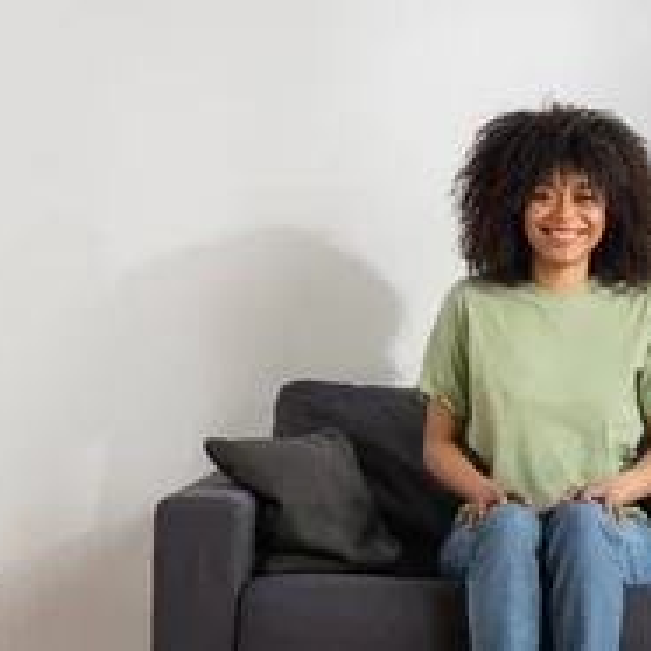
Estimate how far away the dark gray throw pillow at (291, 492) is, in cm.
356.4
